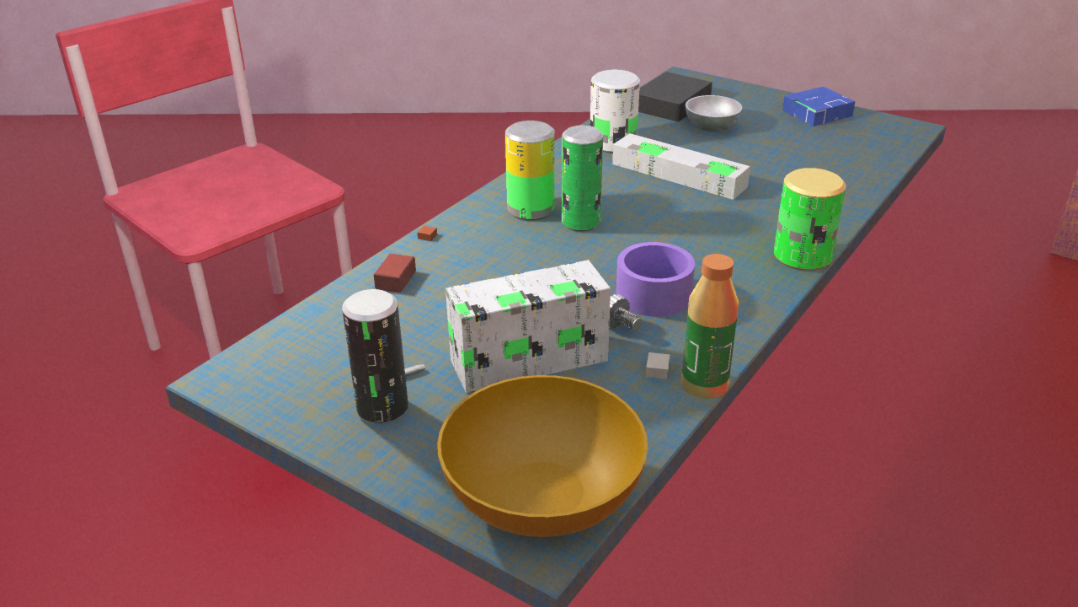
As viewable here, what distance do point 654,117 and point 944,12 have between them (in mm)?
2559

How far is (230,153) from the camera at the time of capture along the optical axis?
8.313 feet

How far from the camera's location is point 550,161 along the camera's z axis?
1.313 metres

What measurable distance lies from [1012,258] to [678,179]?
1955 mm

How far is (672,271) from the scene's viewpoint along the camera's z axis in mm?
1209

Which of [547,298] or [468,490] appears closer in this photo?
[468,490]

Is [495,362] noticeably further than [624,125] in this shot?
No

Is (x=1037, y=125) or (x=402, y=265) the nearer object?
(x=402, y=265)

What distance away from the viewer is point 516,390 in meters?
0.957

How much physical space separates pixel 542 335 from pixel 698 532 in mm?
1163

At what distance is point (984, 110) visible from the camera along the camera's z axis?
12.769 ft

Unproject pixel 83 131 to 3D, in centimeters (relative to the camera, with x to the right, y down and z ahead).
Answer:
(-175.2, -66.0, 378.4)

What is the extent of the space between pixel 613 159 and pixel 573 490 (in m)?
0.700

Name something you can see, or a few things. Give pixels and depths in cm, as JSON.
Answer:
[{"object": "bottle", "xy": [710, 330], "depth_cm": 98.1}]

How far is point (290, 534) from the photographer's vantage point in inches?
81.10

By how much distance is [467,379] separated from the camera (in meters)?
1.030

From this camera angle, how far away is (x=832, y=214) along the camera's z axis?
1.195m

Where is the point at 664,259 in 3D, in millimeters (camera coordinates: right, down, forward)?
(155, -54, 1206)
